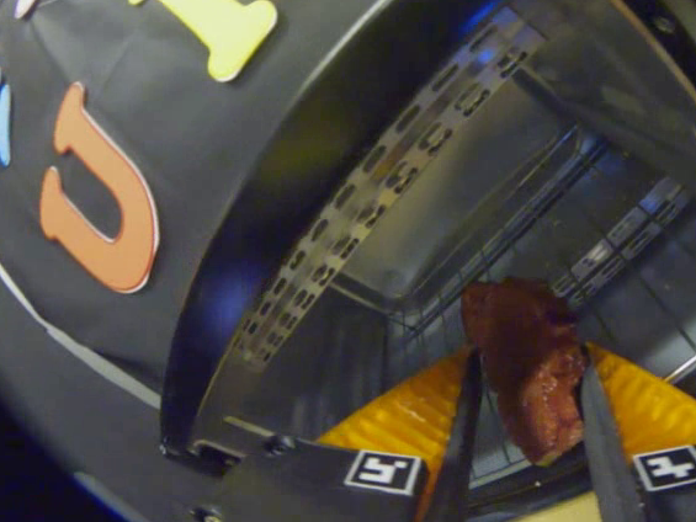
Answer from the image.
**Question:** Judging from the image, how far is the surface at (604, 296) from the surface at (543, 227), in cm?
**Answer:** About 7.9 cm

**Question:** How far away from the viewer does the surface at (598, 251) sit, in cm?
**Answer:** About 17.0 cm

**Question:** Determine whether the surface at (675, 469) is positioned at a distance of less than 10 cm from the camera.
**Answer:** Yes

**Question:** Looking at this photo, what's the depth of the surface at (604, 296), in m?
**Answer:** About 0.162 m

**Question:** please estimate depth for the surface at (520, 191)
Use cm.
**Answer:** About 26.2 cm

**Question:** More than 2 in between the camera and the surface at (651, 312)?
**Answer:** Yes

